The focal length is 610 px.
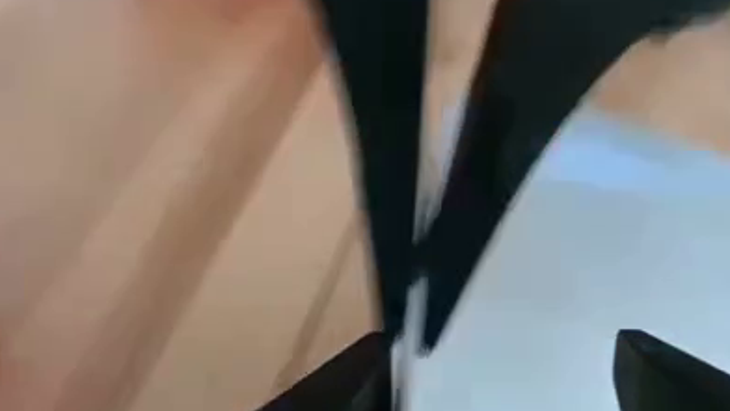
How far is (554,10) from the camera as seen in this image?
84 mm

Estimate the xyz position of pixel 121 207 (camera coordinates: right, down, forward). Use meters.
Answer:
(-0.092, 0.001, 0.245)

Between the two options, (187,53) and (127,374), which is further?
(187,53)

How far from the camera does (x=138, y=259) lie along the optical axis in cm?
23.3

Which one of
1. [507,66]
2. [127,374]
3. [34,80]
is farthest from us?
[34,80]

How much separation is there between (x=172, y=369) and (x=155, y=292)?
3.0 centimetres

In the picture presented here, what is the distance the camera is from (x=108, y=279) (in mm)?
227

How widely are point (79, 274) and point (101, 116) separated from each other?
7.4 cm

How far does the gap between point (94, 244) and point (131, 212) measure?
0.058ft

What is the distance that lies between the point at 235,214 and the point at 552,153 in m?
0.138

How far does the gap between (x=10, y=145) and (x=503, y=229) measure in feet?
0.647

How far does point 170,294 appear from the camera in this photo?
0.740 ft

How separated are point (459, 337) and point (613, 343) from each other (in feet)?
0.197

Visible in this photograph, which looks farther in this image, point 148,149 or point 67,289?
point 148,149

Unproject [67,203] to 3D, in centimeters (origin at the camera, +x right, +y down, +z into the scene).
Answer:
(-11.1, 0.0, 24.4)

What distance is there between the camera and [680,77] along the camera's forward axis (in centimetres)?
31.8

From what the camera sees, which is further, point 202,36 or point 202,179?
point 202,36

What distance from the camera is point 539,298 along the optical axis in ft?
0.735

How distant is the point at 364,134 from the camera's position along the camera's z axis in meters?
0.096

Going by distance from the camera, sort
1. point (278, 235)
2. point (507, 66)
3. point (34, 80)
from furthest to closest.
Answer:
point (34, 80), point (278, 235), point (507, 66)

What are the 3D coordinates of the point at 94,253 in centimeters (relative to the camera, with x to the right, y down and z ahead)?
(-9.7, 1.8, 23.3)

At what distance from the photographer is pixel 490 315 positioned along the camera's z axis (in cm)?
22.1

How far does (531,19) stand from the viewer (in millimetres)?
85
